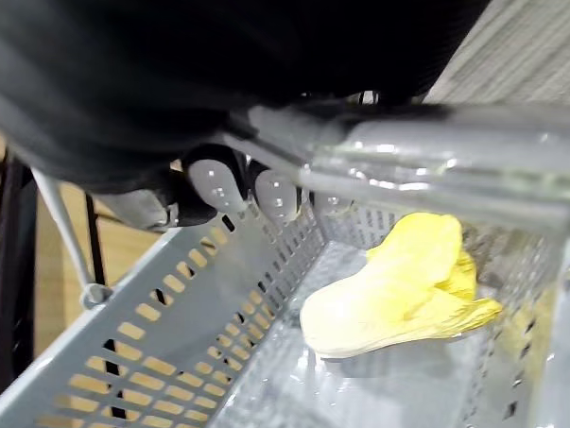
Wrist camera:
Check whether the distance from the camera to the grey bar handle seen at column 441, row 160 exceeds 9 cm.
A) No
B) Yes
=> A) No
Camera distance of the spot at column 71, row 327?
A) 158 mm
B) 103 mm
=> A) 158 mm
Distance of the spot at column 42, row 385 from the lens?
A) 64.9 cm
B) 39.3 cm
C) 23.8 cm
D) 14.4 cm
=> D) 14.4 cm
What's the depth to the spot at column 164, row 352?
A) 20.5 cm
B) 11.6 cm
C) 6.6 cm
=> A) 20.5 cm
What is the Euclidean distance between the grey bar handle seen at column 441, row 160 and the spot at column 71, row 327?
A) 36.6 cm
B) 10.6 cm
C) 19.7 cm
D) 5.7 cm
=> C) 19.7 cm
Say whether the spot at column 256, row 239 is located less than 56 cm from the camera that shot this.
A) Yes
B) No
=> A) Yes
